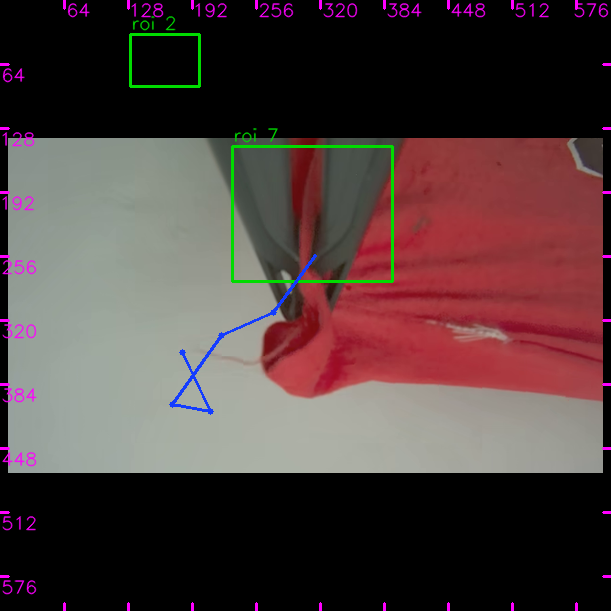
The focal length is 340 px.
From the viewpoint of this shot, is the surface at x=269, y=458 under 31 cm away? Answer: Yes
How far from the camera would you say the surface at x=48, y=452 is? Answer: Around 19.0 cm
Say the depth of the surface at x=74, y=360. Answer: Around 22.6 cm
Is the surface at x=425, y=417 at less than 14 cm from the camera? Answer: No
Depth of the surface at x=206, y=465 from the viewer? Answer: Around 19.5 cm
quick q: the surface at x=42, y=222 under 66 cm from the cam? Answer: Yes
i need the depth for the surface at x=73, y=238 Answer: Around 28.7 cm
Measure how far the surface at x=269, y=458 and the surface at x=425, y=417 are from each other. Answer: Around 11.1 cm
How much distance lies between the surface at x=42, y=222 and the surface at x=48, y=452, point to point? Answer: Around 20.7 cm
